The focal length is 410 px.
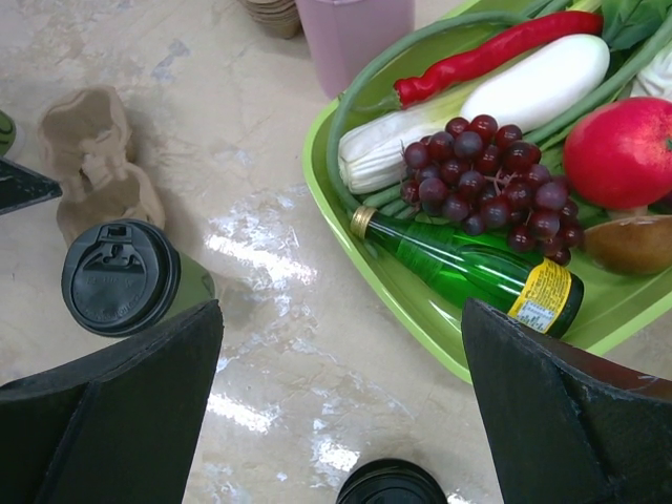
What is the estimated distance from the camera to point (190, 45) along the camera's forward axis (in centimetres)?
48.6

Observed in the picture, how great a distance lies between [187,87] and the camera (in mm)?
473

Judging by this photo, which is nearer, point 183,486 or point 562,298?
point 183,486

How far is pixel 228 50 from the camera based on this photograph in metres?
0.477

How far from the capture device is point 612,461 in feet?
0.216

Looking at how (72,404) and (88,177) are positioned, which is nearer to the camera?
(72,404)

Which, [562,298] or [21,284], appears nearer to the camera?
[562,298]

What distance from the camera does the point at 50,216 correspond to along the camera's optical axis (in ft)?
1.501

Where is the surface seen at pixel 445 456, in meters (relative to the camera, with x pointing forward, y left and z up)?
(0.345, -0.085, -0.166)

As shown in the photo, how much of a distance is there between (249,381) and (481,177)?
26.9cm

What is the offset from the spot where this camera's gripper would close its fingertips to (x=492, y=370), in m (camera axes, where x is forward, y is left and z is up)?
(-0.031, -0.044, -0.014)

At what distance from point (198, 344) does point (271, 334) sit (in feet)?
0.888

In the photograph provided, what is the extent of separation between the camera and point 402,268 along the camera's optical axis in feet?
1.241

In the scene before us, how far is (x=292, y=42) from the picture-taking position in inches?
18.34

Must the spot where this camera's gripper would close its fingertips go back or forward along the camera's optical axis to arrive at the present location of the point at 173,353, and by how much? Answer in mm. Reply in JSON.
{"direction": "back", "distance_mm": 42}

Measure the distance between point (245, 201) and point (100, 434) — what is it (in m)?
0.368

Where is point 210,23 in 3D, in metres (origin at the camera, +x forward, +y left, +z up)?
(0.490, 0.160, 0.282)

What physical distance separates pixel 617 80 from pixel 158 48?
1.591ft

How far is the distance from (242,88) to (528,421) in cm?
45.9

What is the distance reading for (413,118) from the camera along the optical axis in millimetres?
356

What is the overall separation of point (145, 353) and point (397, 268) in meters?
0.299

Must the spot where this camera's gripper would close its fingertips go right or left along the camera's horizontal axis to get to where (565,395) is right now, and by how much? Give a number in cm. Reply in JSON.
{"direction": "right", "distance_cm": 4.4}

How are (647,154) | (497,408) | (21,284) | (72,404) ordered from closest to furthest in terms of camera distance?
(72,404) → (497,408) → (647,154) → (21,284)

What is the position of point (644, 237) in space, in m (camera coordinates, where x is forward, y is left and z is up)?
(0.294, -0.216, 0.015)

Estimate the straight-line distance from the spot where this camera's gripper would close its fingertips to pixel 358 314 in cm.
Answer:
23.7

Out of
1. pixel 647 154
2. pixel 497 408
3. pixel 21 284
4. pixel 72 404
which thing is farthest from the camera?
pixel 21 284

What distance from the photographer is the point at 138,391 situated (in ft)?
0.292
